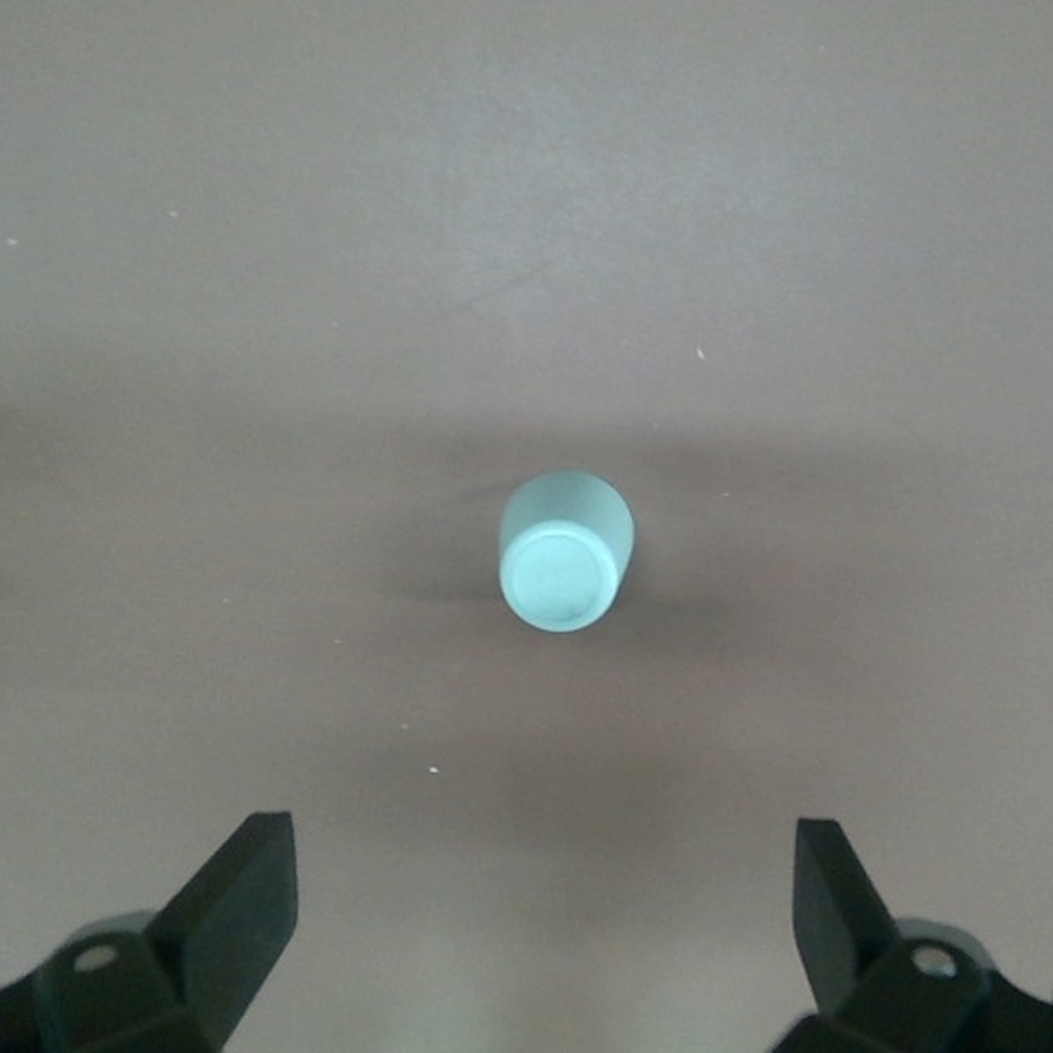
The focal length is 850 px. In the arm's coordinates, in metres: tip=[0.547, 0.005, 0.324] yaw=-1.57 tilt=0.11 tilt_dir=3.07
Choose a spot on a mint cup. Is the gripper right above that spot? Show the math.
Mint cup: at (564, 551)
Spot straight below the gripper: (586, 539)
Offset right in the image ≈ -0.010 m
Offset up in the image ≈ -0.005 m
Image right, in the arm's axes = (cos(yaw), sin(yaw)) = (cos(-1.57), sin(-1.57)) = (0.001, -1.000)
Image up, in the arm's axes = (-sin(yaw), cos(yaw)) = (1.000, 0.001)
Move = offset right × image right + offset up × image up = -0.010 × (0.001, -1.000) + (-0.005) × (1.000, 0.001) = (-0.005, 0.010) m
Goal = tip + move = (0.547, 0.005) + (-0.005, 0.010) = (0.542, 0.015) m
Length of the move = √((-0.005)² + 0.010²) = 0.011 m
Lined up (within 0.02 m)? 0.011 < 0.02, so yes
